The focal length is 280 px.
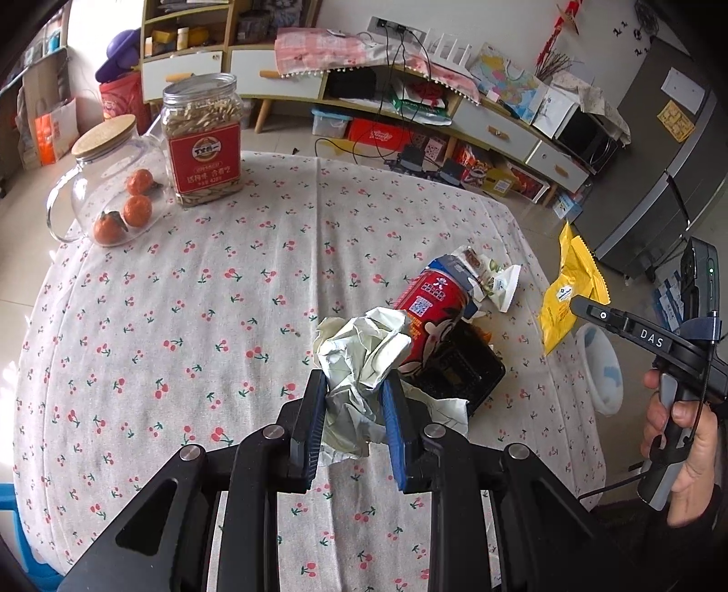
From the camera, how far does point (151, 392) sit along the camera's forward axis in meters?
0.177

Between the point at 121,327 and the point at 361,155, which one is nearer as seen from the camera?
the point at 121,327

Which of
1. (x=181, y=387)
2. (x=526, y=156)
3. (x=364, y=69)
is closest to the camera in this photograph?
(x=181, y=387)

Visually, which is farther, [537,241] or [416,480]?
[537,241]

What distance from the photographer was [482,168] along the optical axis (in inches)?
42.71

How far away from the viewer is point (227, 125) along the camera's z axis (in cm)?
22.5

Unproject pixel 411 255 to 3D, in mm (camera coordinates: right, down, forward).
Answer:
(67, -62, 331)

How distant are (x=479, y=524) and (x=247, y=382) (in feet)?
0.660

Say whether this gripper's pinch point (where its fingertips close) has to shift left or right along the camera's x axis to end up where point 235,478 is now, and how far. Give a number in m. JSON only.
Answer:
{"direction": "left", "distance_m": 0.028}

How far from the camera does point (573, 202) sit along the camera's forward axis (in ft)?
4.199

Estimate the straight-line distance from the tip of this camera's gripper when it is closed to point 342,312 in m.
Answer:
0.138

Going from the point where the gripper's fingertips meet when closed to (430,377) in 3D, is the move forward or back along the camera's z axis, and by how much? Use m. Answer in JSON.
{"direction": "forward", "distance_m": 0.105}

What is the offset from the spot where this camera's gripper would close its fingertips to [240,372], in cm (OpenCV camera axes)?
(-9.3, 1.8, 7.8)

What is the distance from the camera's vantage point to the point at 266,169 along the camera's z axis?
0.343 meters

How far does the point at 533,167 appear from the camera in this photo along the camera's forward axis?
3.666 ft

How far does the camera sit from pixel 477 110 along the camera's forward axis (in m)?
0.892

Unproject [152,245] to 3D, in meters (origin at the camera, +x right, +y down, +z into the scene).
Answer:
(-0.224, -0.068, 0.242)

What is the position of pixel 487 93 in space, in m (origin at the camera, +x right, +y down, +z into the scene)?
(0.615, -0.997, 0.906)

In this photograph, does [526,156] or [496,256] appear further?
[526,156]

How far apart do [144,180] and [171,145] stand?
100mm

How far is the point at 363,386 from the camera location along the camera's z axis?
0.111 m

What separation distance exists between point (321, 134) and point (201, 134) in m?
0.999

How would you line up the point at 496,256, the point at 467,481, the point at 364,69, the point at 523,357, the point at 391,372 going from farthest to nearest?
the point at 364,69, the point at 496,256, the point at 523,357, the point at 391,372, the point at 467,481

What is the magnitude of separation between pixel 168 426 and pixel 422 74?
1.217 m

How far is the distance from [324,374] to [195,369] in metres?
0.149

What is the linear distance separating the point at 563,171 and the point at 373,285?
5.172 ft

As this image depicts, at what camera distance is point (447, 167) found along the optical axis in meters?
0.941
